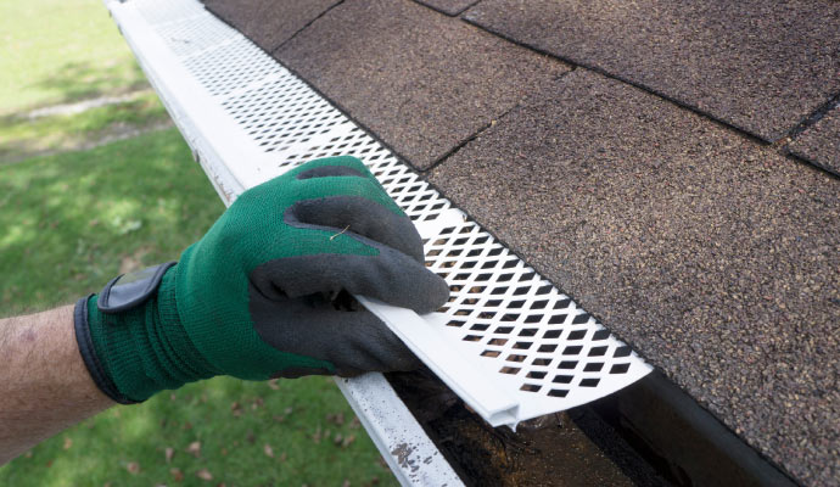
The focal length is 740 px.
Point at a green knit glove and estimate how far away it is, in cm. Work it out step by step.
Pixel: (266, 292)
Endpoints: (83, 354), (419, 238)
Span in pixels = √((419 − 83)² + (354 − 238)²) = 355 px
True span ≈ 19.0 cm
Distance from the camera = focal length × true span / span in pixels = 740 × 19.0 / 355 = 39.6 cm
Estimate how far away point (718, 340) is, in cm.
34.3
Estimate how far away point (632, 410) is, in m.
0.506
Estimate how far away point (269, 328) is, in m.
0.393
